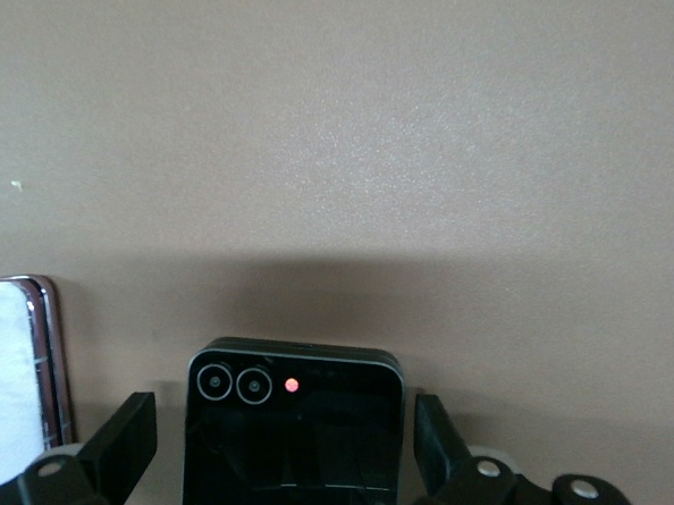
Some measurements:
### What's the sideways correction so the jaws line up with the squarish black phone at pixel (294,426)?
Should be 4 millimetres right.

